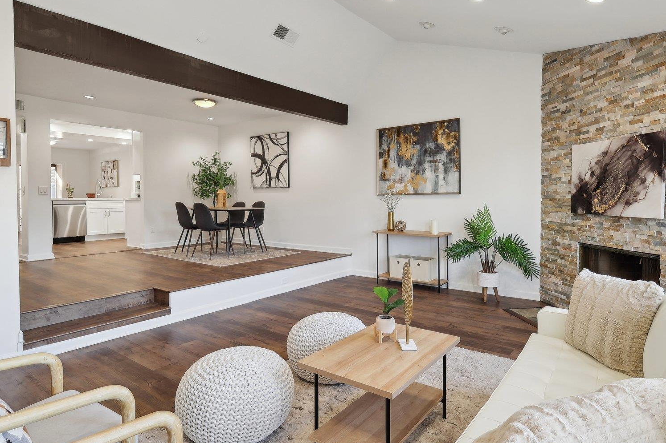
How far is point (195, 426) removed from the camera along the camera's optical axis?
2078 mm

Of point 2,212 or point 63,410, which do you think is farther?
point 2,212

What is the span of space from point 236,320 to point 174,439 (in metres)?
2.89

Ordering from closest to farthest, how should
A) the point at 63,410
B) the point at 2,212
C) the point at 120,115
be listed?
the point at 63,410 < the point at 2,212 < the point at 120,115

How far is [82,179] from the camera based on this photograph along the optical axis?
36.5 feet

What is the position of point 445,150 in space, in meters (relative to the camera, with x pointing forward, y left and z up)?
(5.58, -1.52, 0.97)

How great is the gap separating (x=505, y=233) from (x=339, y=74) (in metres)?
3.09

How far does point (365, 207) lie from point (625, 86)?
3650 mm

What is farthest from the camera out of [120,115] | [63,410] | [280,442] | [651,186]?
[120,115]

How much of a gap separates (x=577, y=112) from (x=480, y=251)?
6.40ft

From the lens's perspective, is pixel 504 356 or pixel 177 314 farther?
pixel 177 314

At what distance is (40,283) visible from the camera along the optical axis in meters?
4.65

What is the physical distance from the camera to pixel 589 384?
1856 millimetres

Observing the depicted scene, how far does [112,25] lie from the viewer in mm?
3516

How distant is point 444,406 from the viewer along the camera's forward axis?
2344 mm

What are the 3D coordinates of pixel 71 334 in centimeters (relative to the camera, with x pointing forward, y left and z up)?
(347, 215, -92)

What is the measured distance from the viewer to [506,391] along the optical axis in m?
1.82

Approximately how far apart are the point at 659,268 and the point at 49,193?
774 cm

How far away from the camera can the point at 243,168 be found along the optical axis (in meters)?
8.22

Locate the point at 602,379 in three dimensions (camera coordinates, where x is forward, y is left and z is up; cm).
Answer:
(190, -122, -71)

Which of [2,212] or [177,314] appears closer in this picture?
[2,212]

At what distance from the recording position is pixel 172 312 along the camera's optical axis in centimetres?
418

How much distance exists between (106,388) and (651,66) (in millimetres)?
4586
